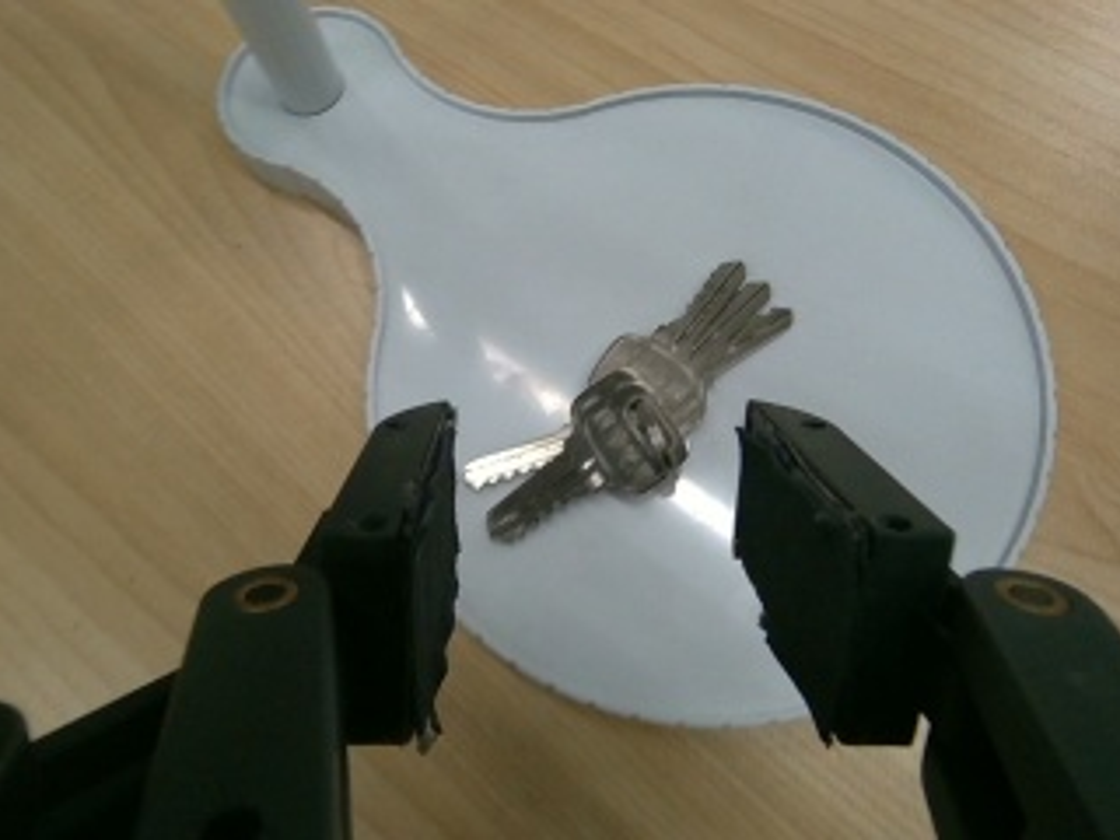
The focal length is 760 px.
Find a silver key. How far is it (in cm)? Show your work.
Pixel: (624, 449)
Edge pixels: (534, 527), (656, 406)
Span in the image = sqrt((656 - 534)^2 + (527 - 406)^2) = 172 px
Physical span: about 4.2 cm
Depth = focal length * physical span / span in the image = 760 * 4.2 / 172 = 18.6 cm
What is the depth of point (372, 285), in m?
0.224
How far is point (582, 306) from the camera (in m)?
0.202
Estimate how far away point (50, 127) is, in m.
0.254
